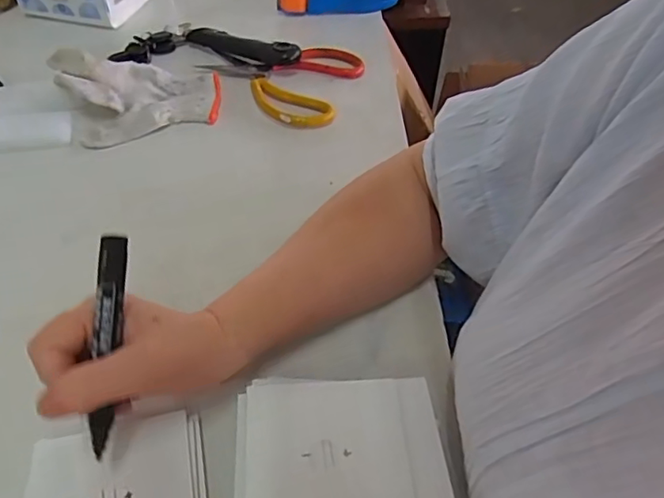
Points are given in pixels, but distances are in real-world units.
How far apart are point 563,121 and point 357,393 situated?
191 mm

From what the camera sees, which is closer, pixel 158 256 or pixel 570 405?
pixel 570 405

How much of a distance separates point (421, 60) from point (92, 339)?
2.889 feet

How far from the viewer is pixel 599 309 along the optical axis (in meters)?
0.25

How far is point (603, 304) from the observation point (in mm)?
252

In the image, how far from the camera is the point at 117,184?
1.662 ft

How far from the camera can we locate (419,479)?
0.33 metres

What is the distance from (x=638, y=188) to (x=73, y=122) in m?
0.49

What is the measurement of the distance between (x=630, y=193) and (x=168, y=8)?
0.66m

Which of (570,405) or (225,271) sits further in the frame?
(225,271)

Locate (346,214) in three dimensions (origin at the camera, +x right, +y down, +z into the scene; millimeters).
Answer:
(9, -25, 408)

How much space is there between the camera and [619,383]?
9.30 inches

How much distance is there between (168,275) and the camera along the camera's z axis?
449 millimetres

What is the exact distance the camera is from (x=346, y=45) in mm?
733

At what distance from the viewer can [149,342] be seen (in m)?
0.30

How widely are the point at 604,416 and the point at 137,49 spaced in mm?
585

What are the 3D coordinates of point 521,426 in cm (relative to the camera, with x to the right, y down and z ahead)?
(8.5, 7.9, 27.5)

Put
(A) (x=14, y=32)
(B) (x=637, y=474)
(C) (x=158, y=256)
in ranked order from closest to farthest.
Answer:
(B) (x=637, y=474) → (C) (x=158, y=256) → (A) (x=14, y=32)

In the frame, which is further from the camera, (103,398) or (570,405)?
(103,398)

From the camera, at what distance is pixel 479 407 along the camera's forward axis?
0.30 m

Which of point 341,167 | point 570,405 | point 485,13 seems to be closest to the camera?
point 570,405

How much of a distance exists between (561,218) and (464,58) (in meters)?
2.11

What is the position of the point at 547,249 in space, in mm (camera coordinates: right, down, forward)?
(105, 0, 292)
